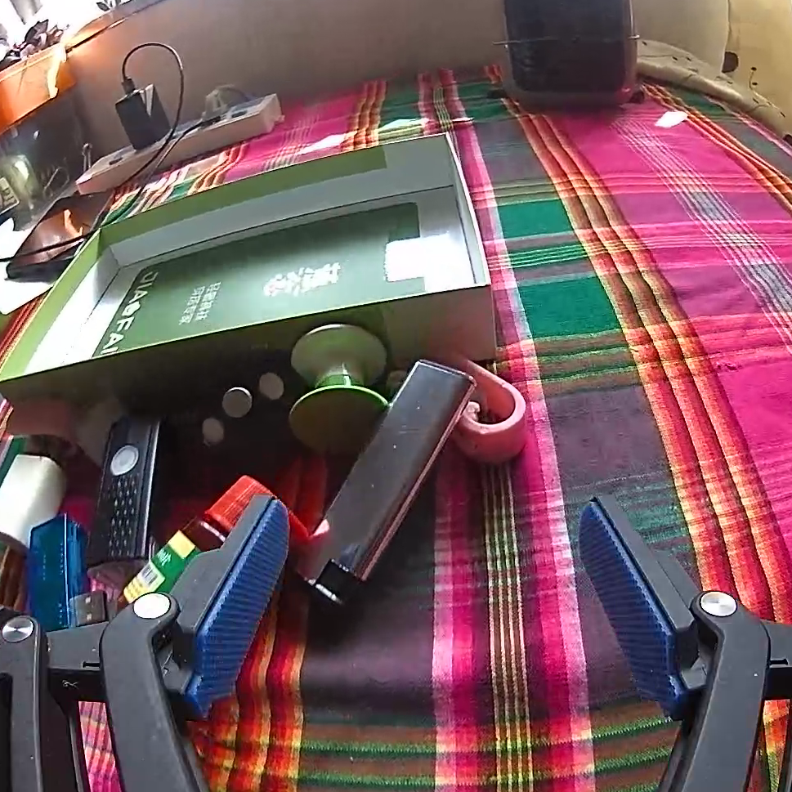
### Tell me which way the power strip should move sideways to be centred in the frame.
right

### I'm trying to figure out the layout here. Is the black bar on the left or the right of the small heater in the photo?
left

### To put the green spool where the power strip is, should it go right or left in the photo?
left

